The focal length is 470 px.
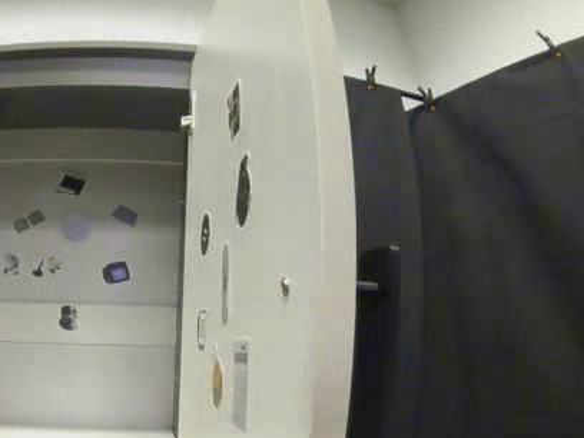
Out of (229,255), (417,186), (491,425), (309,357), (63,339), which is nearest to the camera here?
(309,357)

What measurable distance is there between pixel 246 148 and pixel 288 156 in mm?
78

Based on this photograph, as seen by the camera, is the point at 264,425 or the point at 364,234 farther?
the point at 364,234

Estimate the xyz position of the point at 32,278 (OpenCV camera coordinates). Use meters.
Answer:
(-0.445, 0.099, 0.695)

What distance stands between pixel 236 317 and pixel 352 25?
190.7 centimetres

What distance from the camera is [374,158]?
1340 mm

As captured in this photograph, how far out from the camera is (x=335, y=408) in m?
0.154

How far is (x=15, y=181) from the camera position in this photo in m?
0.722

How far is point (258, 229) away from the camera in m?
0.245

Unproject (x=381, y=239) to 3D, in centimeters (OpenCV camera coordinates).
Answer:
(24.4, 5.4, 124.2)

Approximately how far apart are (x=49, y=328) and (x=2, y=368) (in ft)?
0.392

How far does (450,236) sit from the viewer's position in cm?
129.0

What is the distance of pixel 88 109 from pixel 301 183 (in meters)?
0.599

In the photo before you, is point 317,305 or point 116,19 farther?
point 116,19

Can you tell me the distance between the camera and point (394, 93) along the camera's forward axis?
1.510 meters

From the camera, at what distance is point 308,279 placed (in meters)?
0.175

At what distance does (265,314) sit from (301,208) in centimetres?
6.6

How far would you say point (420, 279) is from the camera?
1.268m

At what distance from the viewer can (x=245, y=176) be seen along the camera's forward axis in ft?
0.924

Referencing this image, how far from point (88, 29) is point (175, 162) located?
3.104 feet

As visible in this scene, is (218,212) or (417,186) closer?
(218,212)

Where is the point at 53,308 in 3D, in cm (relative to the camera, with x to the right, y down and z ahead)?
(-40.9, 16.2, 69.8)

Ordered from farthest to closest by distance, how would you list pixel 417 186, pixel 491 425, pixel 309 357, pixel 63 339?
pixel 417 186 → pixel 491 425 → pixel 63 339 → pixel 309 357
